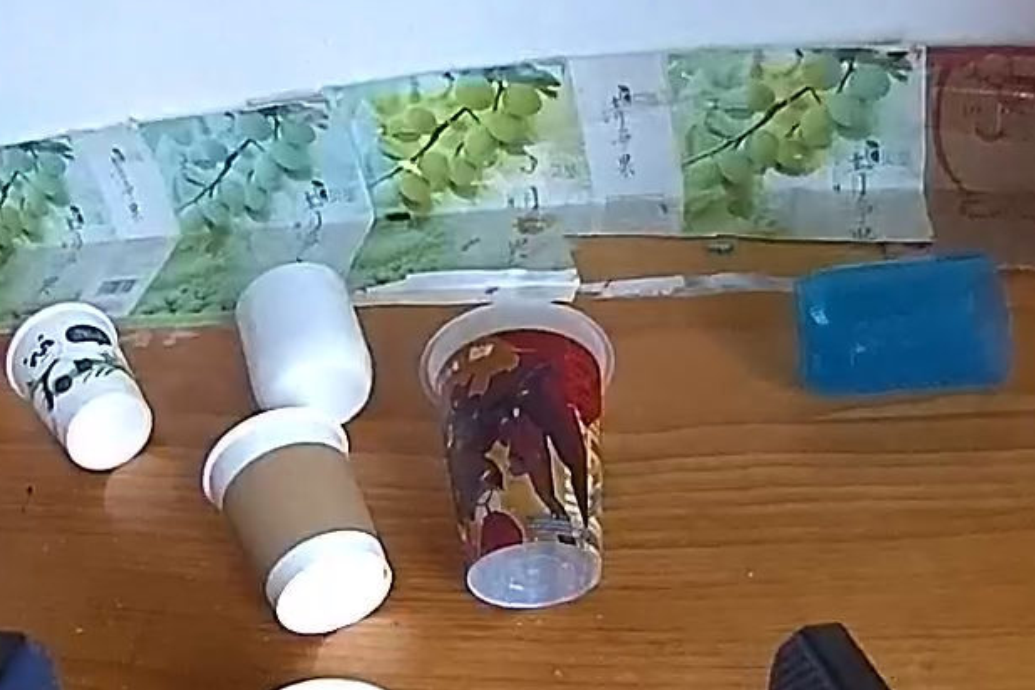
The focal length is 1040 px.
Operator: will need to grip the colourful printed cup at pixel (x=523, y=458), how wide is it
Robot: 65 mm
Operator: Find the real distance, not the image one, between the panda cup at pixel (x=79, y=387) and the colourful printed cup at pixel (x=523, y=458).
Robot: 266 mm
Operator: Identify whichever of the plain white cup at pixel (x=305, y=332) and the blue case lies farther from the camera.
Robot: The plain white cup
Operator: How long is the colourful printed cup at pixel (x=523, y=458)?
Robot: 136 mm
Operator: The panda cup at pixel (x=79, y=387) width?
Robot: 61 mm
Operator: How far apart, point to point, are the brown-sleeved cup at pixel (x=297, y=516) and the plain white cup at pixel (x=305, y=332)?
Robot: 136 mm
